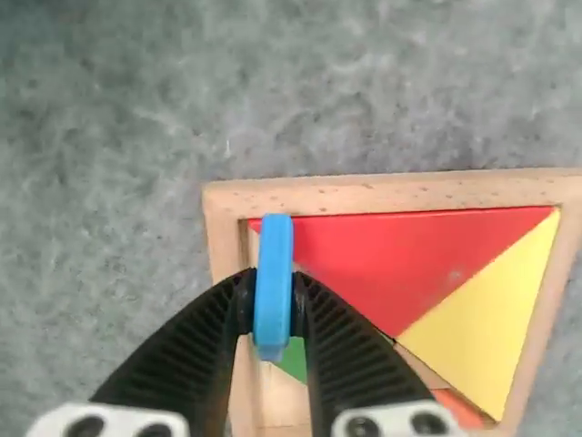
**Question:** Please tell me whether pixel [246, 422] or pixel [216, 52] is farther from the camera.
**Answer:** pixel [246, 422]

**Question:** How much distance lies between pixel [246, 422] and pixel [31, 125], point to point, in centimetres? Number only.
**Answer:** 13.6

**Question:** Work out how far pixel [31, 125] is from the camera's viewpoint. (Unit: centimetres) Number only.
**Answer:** 12.3

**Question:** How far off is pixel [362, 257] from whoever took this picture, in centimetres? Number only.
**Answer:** 14.2

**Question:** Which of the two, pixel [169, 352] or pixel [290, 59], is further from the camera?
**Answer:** pixel [290, 59]

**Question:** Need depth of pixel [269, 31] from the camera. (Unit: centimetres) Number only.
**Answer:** 12.2

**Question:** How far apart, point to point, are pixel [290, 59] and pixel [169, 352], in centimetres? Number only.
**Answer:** 8.8

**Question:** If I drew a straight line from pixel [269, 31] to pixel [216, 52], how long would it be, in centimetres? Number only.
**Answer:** 1.7

